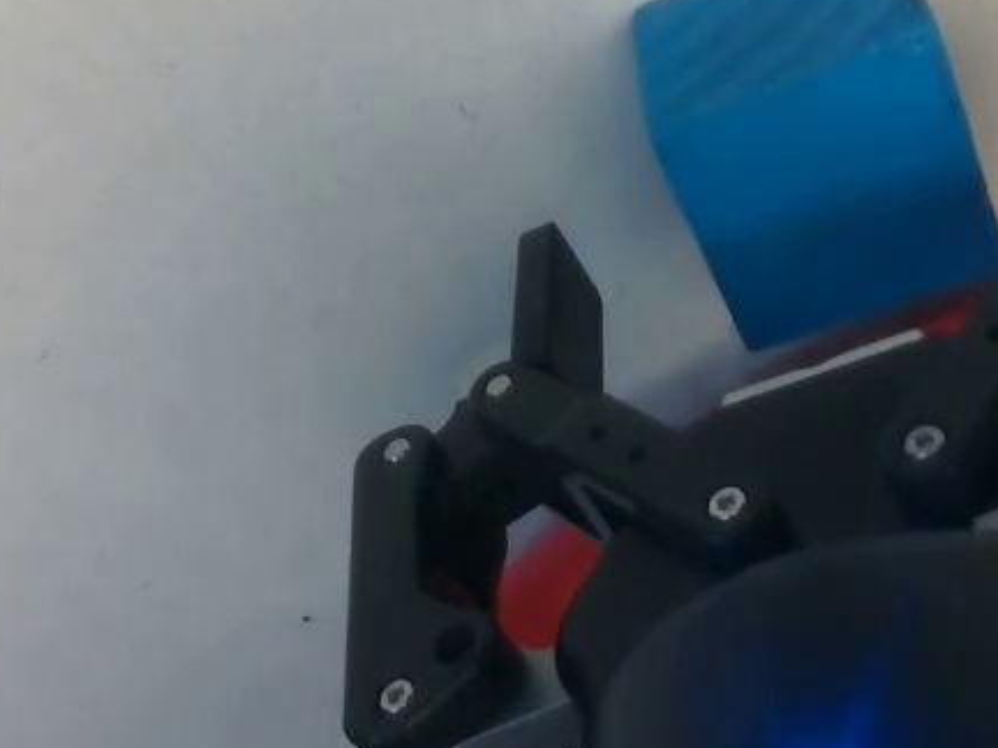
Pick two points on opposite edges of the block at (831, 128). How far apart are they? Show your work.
Real span ~ 4.7 cm
Endpoints: (671, 184), (955, 85)
Span in pixels = sqrt((955 - 671)**2 + (184 - 85)**2) = 301 px
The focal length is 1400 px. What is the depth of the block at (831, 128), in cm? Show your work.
Distance = focal length * real span / span in pixels = 1400 * 4.7 / 301 = 21.9 cm
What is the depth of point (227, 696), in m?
0.39
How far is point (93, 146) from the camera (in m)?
0.28
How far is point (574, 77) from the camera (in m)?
0.27
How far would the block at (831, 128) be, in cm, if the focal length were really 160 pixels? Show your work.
Distance = focal length * real span / span in pixels = 160 * 4.7 / 301 = 2.5 cm
